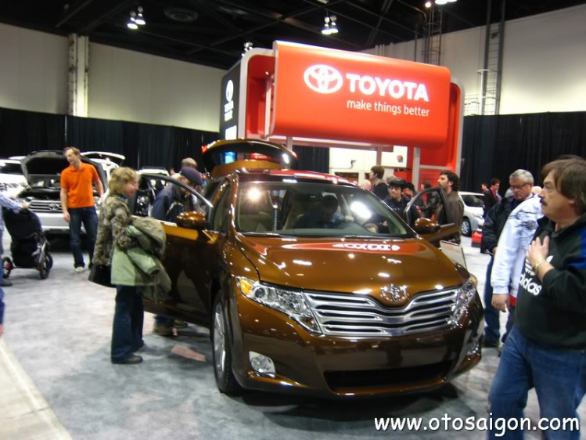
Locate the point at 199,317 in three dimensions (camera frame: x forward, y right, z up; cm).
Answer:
(379, -72, -75)

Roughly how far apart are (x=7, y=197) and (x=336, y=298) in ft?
10.6

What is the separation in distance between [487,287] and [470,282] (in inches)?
61.6

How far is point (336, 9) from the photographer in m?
17.3

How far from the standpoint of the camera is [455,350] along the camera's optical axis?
281 cm

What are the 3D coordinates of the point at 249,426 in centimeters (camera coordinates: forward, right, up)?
(282, -25, -117)

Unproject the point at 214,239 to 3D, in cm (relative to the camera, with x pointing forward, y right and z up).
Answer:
(353, -56, -14)

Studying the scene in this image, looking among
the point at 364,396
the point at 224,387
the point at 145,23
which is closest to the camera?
the point at 364,396

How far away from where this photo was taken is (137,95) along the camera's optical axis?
72.0ft

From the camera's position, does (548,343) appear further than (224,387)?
No

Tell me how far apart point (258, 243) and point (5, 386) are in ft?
6.41

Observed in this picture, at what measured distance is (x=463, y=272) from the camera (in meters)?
3.20

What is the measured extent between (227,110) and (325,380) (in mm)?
7200

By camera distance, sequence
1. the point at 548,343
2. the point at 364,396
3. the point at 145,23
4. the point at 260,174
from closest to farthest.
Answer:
the point at 548,343
the point at 364,396
the point at 260,174
the point at 145,23

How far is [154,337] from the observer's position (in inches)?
174

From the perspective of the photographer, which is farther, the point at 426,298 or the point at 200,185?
the point at 200,185

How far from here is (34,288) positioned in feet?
20.2

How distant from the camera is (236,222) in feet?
11.3

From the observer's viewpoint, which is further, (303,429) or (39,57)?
(39,57)

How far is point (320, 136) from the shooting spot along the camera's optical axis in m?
8.09

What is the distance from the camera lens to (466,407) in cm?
318

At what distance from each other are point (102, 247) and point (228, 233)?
1111mm

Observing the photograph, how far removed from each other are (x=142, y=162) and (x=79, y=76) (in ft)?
14.7
